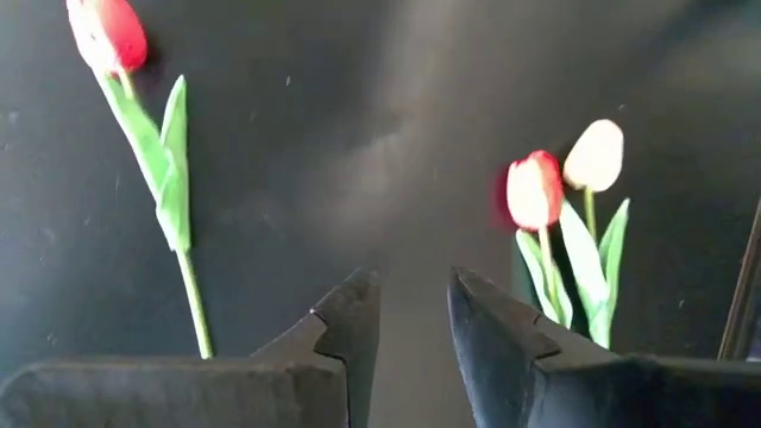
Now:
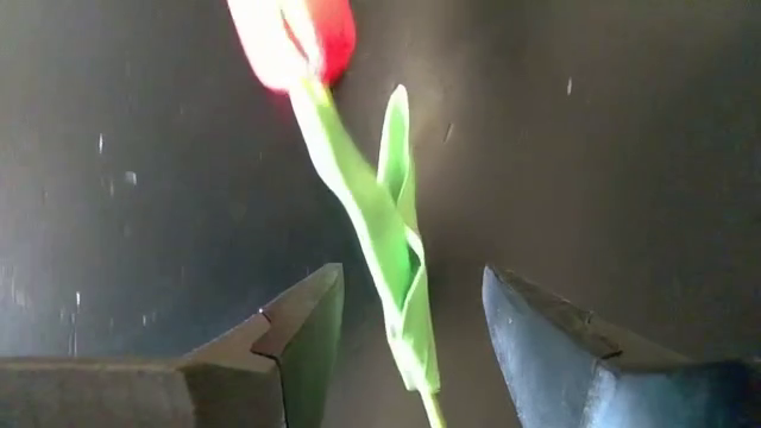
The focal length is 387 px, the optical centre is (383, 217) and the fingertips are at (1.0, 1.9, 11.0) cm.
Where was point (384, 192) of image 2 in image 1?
[153, 129]
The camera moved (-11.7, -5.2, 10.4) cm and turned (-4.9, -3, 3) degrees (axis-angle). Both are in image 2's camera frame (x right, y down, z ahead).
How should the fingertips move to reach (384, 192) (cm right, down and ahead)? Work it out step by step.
Match in image 1: (153, 129)
Lens distortion: small
With the camera's turn undone = (153, 129) rotated by (4.9, 3, -3) degrees = (170, 108)
Shift in x = 170 - 384 = -214 px
Pixels from centre = 170 - 383 = -213 px
Depth = (focal length · move right - pixels from centre · move ahead) / shift = (387 · (-11.7) - (-213) · 10.4) / (-214) = (-4527.9 - (-2215.2)) / (-214) = -2312.7 / (-214) = 10.8 cm
Right of the camera = (x - centre x) · depth / focal length = (384 - 383) · 10.8 / 387 = 0.0 cm
Down from the camera = (y - centre y) · depth / focal length = (192 - 217) · 10.8 / 387 = -0.7 cm
From the fingertips = (right, down, depth) - fingertips = (0.0, -0.7, 10.8) - (1.0, 1.9, 11.0) = (-1.0, -2.6, -0.2) cm
Would the fingertips close on that exact spot? no
